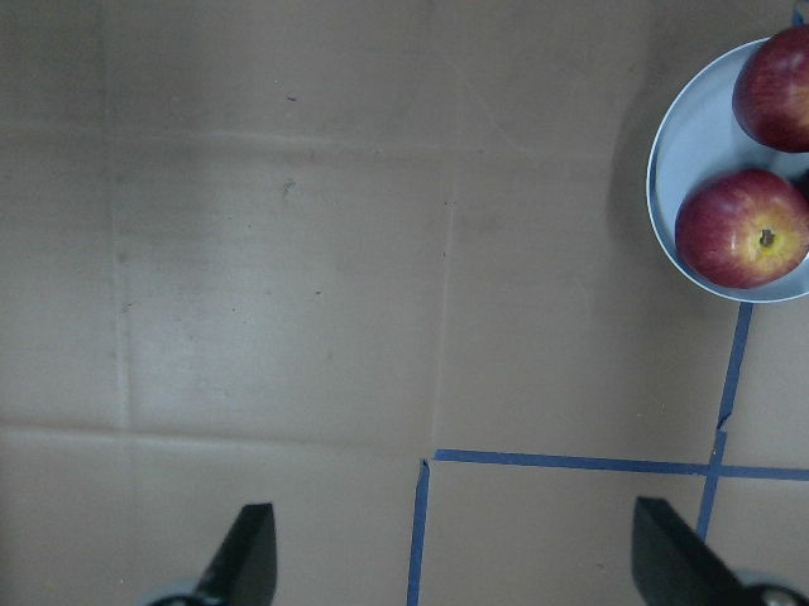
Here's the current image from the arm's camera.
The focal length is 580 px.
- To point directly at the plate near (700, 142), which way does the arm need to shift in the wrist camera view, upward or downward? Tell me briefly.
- In the picture, up.
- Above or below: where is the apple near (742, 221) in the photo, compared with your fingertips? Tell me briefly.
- The apple near (742, 221) appears above the fingertips in the photo.
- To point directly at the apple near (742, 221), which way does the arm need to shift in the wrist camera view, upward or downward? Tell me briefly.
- In the picture, up.
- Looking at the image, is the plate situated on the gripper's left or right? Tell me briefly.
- Right, as far as I can tell.
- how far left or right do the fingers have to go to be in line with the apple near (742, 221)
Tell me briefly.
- Around 196 millimeters to the right.
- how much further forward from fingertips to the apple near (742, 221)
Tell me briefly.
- 212 millimeters forward.
